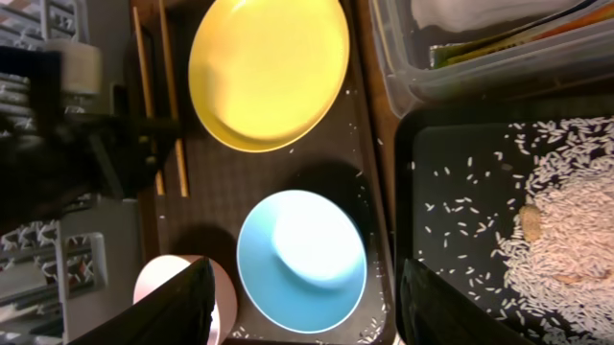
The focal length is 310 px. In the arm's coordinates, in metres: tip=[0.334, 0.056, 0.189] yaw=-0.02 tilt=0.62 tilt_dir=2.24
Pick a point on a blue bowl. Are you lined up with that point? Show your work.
Blue bowl: pixel (305, 306)
Going straight down, the gripper lands at: (395, 219)
Gap right in the picture ≈ -0.077 m
Gap up in the picture ≈ -0.082 m
Picture right, in the arm's axes = (cos(yaw), sin(yaw)) = (cos(-0.02), sin(-0.02)) = (1.000, -0.020)
Picture up, in the arm's axes = (-sin(yaw), cos(yaw)) = (0.020, 1.000)
Move = gap right × picture right + gap up × picture up = -0.077 × (1.000, -0.020) + (-0.082) × (0.020, 1.000) = (-0.079, -0.080) m
Goal = tip + move = (0.334, 0.056) + (-0.079, -0.080) = (0.255, -0.024) m
Length of the move = √((-0.079)² + (-0.080)²) = 0.112 m
Lined up (within 0.02 m)? 0.112 ≥ 0.02, so no
